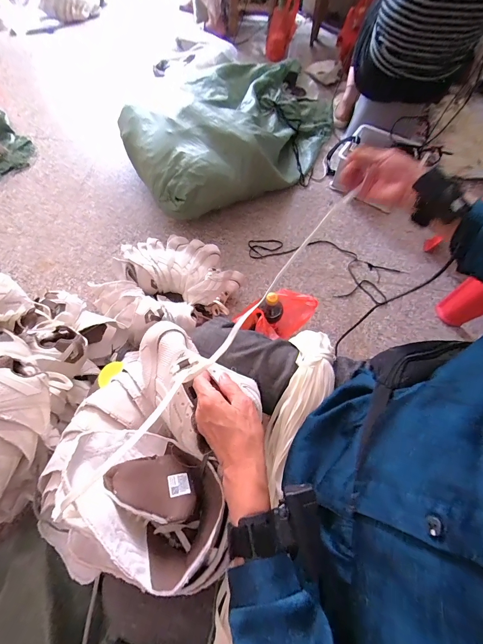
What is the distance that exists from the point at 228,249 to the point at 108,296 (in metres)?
0.47

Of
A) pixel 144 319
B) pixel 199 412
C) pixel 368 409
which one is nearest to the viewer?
pixel 199 412

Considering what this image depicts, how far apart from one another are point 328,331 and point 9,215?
1375 millimetres

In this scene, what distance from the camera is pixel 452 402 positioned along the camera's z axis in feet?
0.86

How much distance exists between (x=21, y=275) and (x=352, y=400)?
3.892ft

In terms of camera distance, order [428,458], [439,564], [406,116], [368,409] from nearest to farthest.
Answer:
[439,564] < [428,458] < [368,409] < [406,116]

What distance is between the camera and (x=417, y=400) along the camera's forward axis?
0.29 metres

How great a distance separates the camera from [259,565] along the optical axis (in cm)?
25.1

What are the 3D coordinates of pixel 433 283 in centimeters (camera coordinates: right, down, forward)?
(68.6, -14.0, 102.0)

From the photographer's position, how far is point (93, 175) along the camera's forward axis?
1.21 m

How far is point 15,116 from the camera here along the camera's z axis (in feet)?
4.56

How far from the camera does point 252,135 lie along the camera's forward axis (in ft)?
3.12

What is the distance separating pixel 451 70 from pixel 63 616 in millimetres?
1889

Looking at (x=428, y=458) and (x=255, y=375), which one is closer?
(x=428, y=458)

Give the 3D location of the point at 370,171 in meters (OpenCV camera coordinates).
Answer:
(0.203, -0.237, 0.433)

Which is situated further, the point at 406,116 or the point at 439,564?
the point at 406,116

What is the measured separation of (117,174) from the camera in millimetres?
1212

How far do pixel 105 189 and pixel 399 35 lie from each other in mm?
1230

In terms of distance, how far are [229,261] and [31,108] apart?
59.69 inches

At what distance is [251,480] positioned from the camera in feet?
0.93

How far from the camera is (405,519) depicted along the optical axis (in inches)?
8.73

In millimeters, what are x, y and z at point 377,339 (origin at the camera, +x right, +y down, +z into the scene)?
(447, 55, 937)
